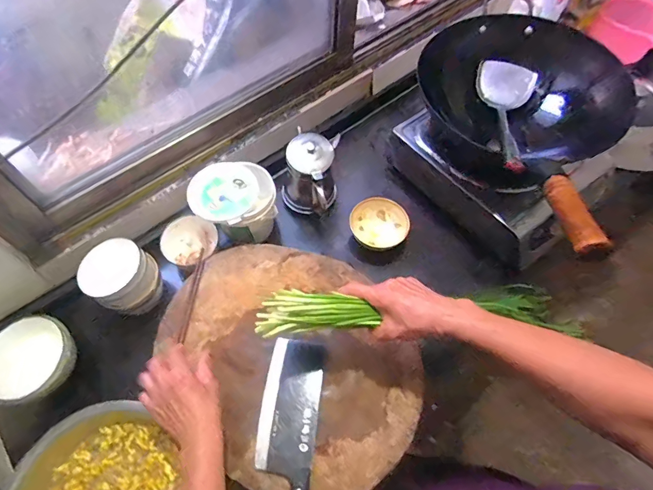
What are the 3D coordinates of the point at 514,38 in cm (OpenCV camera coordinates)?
(37.0, -40.9, 78.8)

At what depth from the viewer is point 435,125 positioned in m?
0.788

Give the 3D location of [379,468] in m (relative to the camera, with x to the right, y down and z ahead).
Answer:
(0.070, 0.304, 0.529)

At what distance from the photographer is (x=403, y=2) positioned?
1014mm

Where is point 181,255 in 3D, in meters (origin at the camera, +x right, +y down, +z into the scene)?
(-0.269, 0.019, 0.692)

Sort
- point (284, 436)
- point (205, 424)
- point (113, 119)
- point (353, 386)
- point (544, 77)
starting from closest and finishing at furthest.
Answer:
point (205, 424) → point (284, 436) → point (353, 386) → point (544, 77) → point (113, 119)

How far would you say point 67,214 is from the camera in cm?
66.7

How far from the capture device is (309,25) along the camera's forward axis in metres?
1.020

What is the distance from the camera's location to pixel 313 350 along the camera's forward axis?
60.3 centimetres

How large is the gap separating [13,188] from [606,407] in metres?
0.782

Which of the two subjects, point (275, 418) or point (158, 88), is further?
point (158, 88)

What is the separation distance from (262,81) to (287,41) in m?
0.306

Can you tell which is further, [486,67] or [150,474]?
[486,67]

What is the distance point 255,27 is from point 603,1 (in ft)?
2.685

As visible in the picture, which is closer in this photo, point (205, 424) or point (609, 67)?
point (205, 424)

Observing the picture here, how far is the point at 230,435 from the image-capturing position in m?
0.546

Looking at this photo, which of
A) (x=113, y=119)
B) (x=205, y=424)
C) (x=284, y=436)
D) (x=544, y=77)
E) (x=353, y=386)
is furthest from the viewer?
(x=113, y=119)

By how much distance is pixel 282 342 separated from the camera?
607 mm

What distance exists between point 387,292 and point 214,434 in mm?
270

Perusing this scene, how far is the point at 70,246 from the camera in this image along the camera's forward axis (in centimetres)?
64.1

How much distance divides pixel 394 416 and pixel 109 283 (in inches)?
19.43

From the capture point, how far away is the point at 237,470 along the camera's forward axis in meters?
0.520

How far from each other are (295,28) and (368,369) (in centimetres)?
87.1
